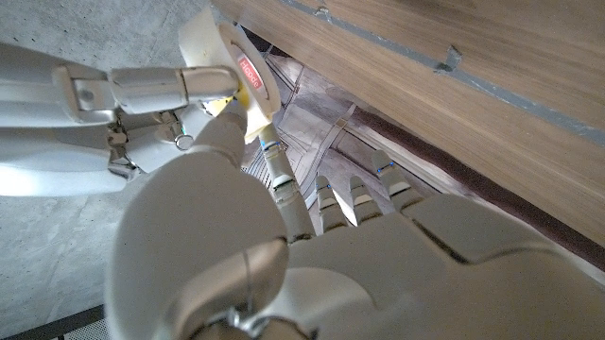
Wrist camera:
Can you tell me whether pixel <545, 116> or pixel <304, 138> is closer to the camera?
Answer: pixel <545, 116>
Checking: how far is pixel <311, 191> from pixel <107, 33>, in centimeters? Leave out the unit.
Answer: 73.1
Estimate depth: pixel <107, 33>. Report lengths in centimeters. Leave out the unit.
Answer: 61.6
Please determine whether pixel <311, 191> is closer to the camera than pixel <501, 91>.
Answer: no
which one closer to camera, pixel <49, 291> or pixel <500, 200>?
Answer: pixel <500, 200>
